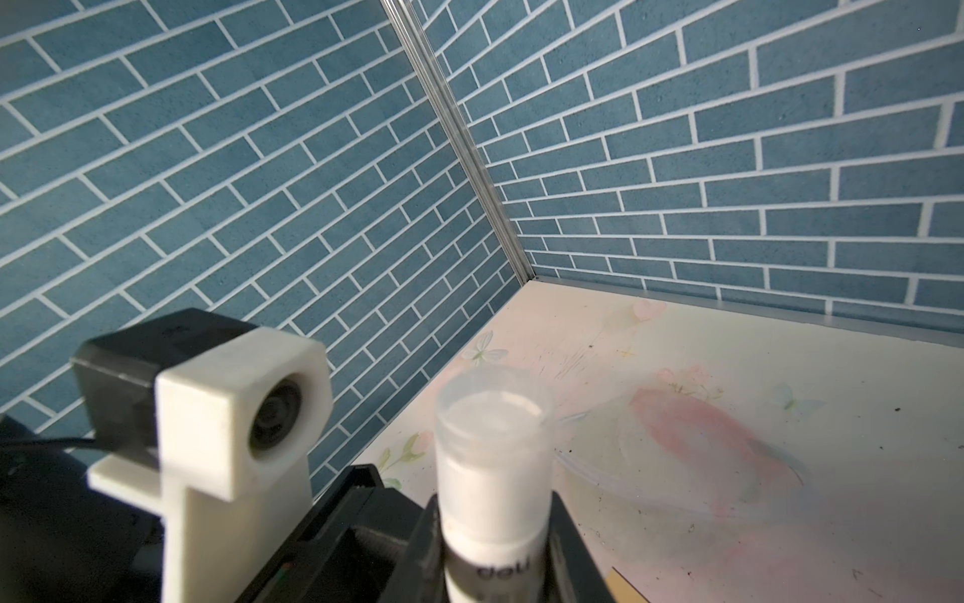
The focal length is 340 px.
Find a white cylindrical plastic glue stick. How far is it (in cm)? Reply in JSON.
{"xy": [506, 536], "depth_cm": 6.7}
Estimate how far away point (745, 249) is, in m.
0.455
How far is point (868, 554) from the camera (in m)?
0.261
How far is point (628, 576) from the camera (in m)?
0.321
